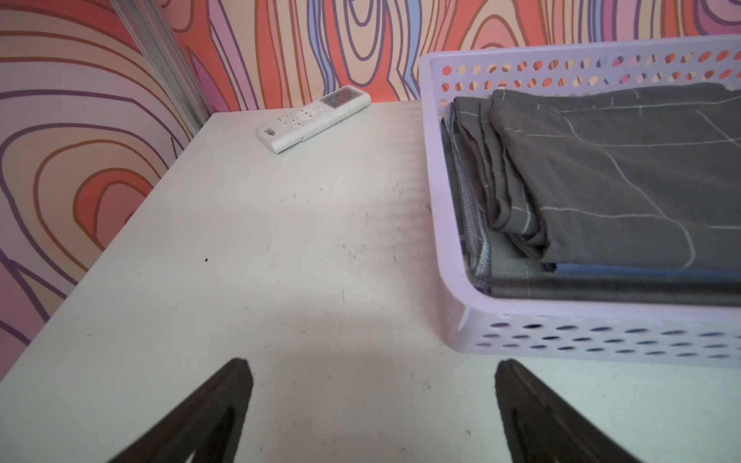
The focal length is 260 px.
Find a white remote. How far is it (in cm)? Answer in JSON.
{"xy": [294, 127], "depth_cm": 32.2}
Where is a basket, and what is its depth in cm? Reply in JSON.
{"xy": [652, 333], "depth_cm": 11.7}
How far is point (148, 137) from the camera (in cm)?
34.6
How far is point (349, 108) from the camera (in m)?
0.352
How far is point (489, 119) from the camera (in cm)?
23.9
